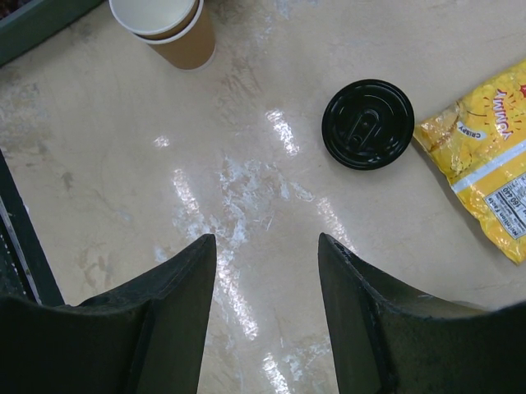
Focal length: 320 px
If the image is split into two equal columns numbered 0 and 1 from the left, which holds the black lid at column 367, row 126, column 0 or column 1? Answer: Column 1
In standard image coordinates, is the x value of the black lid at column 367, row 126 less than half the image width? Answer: No
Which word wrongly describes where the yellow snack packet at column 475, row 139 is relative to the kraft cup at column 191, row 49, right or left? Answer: Left
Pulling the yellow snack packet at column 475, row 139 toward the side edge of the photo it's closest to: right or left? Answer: Right
